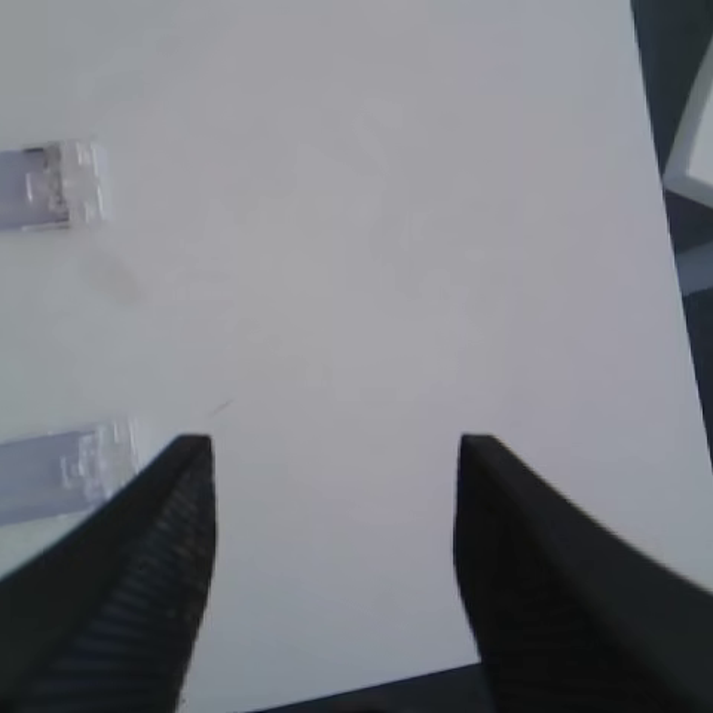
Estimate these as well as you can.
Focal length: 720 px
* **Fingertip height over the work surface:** 21.2 cm.
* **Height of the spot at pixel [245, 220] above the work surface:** 0.0 cm.
